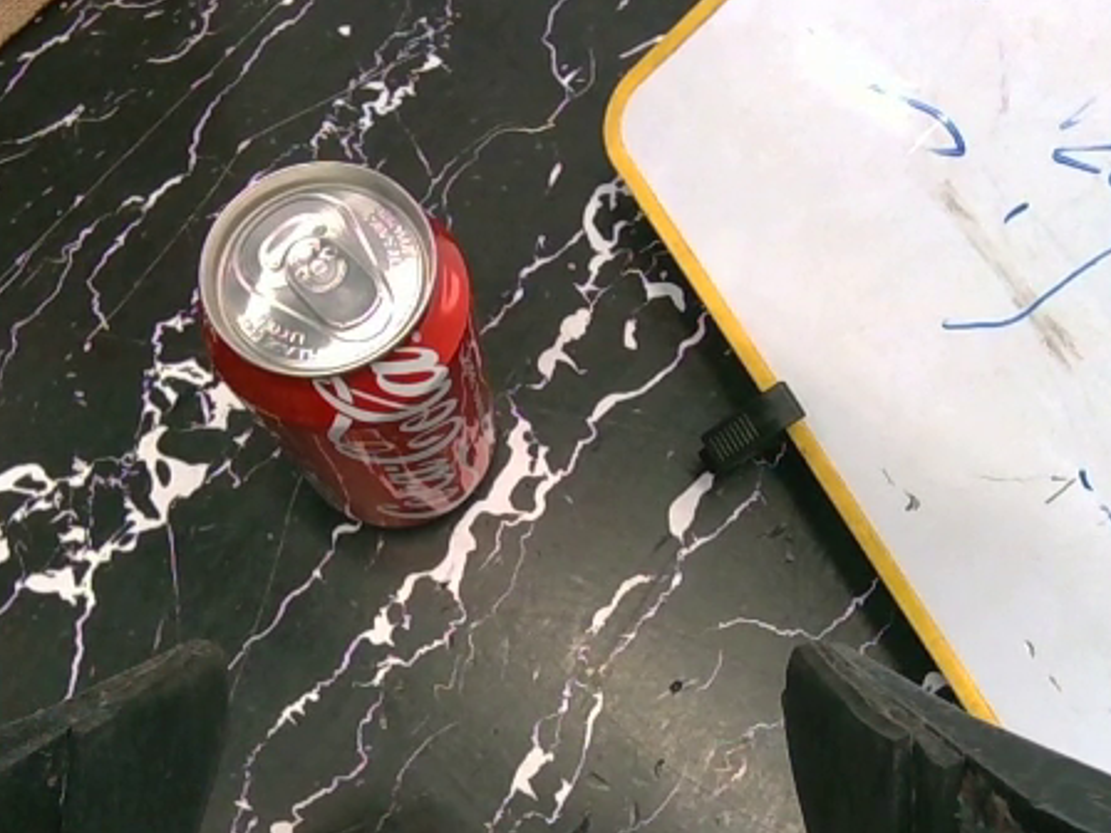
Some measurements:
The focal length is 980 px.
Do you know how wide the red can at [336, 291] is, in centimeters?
6.0
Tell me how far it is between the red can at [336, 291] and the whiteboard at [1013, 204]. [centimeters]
18.6
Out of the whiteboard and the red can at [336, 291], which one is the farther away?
whiteboard
